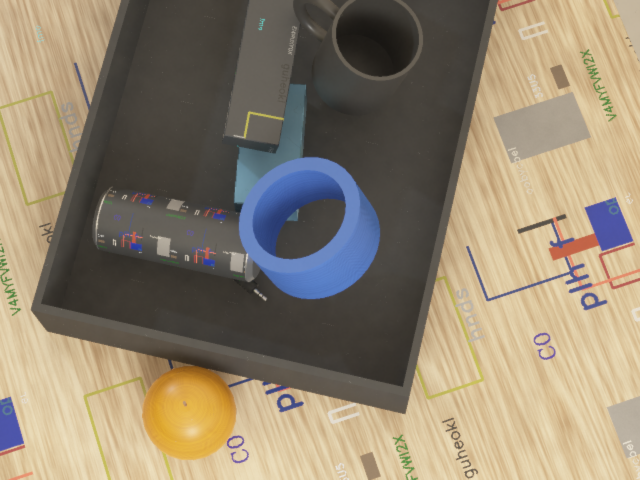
**Question:** Let me know the depth of the can @ 172,233. Report lengths in metres.
**Answer:** 1.28

**Question:** What distance is the spot at 137,53 from the camera at? Report lengths in metres.
**Answer:** 1.39

**Question:** I'd like the distance from the camera to the spot at 313,178. Report lengths in metres.
**Answer:** 1.25

**Question:** How far from the camera would you say the spot at 59,166 is? Report lengths in metres.
**Answer:** 1.36

**Question:** In three-dimensional space, how far apart are the can @ 172,233 and the spot at 59,166? Report lengths in metres.
**Answer:** 0.14

**Question:** Measure how far the spot at 2,50 and the spot at 137,53 are from each other. Report lengths in metres.
**Answer:** 0.12

**Question:** Say the depth of the spot at 2,50. Report lengths in metres.
**Answer:** 1.39

**Question:** Please tell me the depth of the spot at 315,0 as seen from the camera. Report lengths in metres.
**Answer:** 1.25

